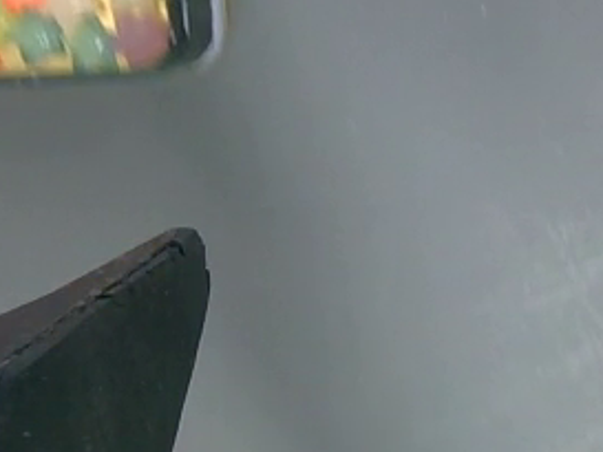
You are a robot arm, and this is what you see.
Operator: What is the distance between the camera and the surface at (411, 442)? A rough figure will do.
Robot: 34 cm.
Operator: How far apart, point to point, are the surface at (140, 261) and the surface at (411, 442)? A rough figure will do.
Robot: 23 cm.
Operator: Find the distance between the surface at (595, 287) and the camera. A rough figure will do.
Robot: 32 cm.
